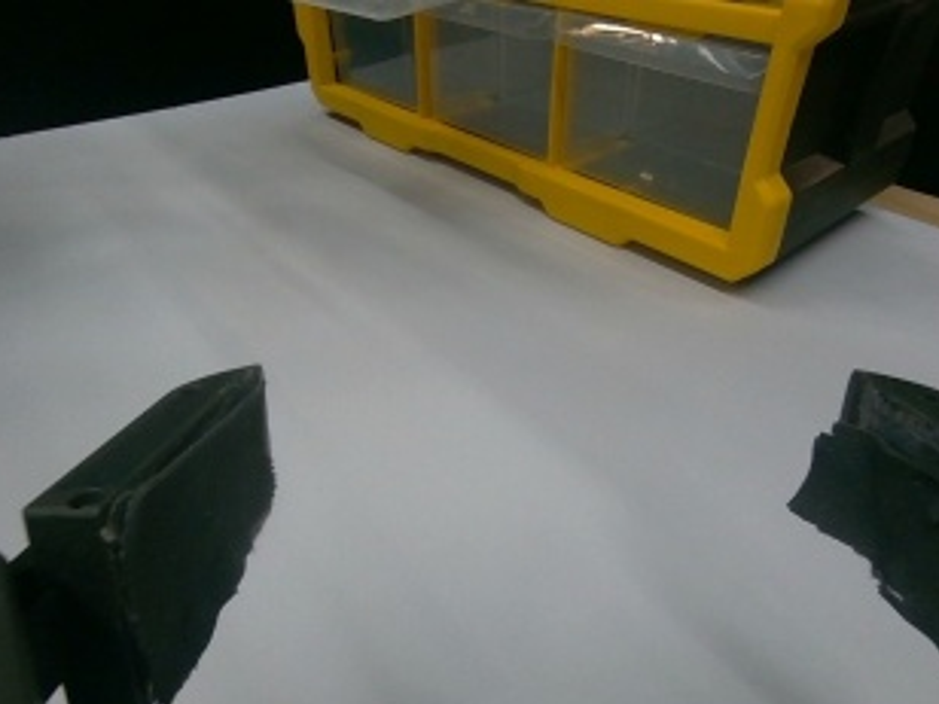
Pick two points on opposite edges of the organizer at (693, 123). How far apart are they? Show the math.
Actual size ≈ 32.4 cm
Edge pixels: (382, 140), (910, 140)
Apparent size = 910 - 382 = 528 px
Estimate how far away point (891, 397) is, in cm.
7.9
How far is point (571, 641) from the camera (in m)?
0.18
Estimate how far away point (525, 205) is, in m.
0.39
